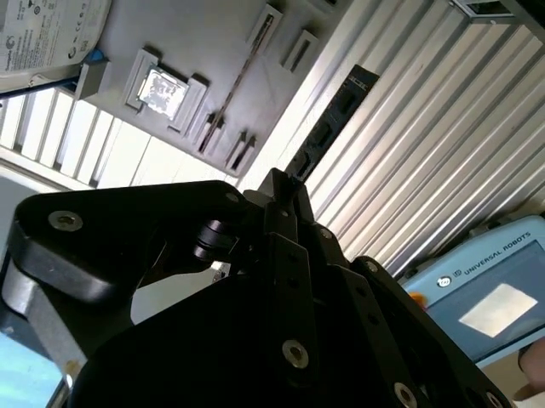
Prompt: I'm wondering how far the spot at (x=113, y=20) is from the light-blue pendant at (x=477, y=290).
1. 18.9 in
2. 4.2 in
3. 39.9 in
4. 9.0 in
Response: 1

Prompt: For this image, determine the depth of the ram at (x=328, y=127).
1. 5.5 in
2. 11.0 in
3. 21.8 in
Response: 1

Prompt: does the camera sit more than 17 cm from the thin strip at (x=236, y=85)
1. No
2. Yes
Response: 2

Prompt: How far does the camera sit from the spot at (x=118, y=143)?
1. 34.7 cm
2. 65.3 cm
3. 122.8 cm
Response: 1

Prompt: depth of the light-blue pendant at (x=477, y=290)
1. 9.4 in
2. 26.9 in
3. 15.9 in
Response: 3

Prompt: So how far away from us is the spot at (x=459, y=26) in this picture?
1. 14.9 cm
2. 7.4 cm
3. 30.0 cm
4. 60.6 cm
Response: 3

